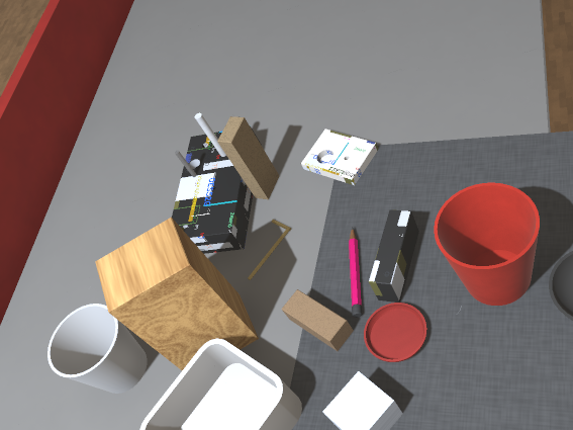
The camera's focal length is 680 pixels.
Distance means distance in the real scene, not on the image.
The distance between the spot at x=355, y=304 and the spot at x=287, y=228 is 5.5 inches.
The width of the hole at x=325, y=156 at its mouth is 0.8 inches.
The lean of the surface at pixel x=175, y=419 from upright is 0 deg.
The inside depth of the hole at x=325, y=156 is 0.4 inches.
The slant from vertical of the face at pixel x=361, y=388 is 90 deg.
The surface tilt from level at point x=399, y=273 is 89 deg.
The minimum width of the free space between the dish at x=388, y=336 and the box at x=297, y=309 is 0.6 inches.
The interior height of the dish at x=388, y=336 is 0.3 inches.
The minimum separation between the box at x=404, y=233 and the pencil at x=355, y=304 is 0.7 inches.
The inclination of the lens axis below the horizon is 48 deg.
